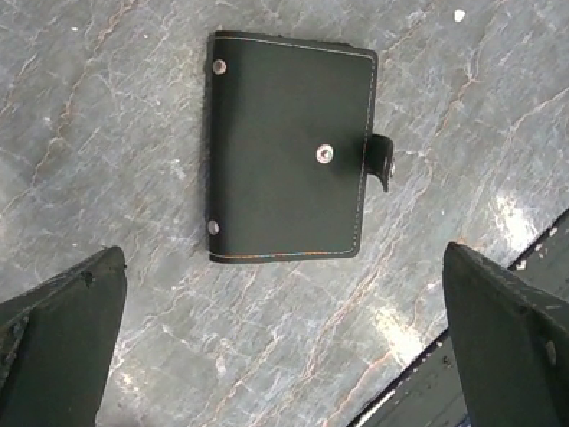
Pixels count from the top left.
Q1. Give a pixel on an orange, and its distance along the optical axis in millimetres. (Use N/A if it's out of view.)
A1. N/A

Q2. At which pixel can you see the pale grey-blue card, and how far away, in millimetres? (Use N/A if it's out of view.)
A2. N/A

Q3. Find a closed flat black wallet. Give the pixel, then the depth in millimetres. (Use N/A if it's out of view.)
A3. (294,146), 267 mm

